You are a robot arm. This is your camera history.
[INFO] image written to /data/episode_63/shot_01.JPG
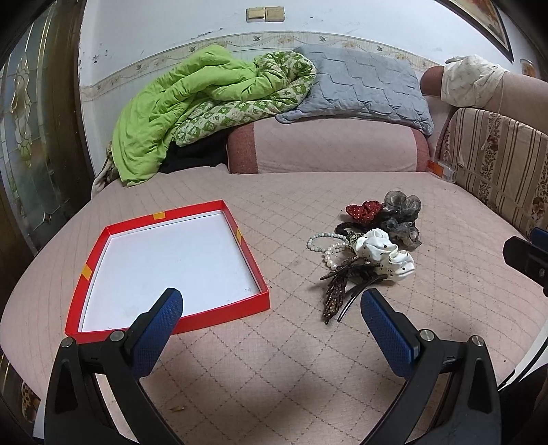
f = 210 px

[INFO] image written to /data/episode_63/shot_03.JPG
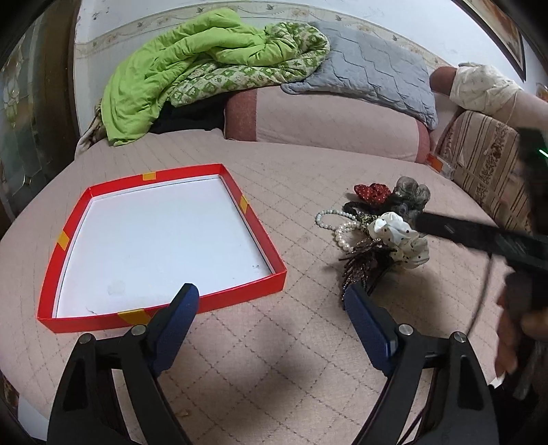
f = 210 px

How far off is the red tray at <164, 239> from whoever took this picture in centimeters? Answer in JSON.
{"value_cm": 22.9}
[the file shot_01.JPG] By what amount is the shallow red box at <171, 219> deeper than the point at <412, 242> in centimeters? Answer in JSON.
{"value_cm": 9.1}
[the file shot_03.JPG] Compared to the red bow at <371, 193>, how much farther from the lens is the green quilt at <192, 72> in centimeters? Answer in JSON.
{"value_cm": 19.7}
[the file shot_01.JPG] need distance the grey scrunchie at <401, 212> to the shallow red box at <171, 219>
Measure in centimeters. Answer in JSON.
{"value_cm": 42.9}
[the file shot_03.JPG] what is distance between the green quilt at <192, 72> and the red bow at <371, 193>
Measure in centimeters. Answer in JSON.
{"value_cm": 68.4}
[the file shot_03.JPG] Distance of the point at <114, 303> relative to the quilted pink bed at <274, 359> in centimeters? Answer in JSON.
{"value_cm": 16.0}
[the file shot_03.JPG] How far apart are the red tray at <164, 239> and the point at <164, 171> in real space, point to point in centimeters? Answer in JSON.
{"value_cm": 15.8}
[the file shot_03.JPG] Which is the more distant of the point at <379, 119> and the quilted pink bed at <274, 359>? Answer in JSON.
{"value": "point at <379, 119>"}
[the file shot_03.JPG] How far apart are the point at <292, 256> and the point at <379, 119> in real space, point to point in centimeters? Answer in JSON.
{"value_cm": 66.3}
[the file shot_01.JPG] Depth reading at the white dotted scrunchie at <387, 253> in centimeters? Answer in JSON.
{"value_cm": 21.2}
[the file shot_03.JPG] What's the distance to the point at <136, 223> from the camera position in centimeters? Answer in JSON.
{"value_cm": 24.5}
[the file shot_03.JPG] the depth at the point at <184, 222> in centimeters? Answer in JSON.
{"value_cm": 26.0}
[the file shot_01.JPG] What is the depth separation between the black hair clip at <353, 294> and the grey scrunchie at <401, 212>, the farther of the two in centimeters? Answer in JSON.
{"value_cm": 8.4}
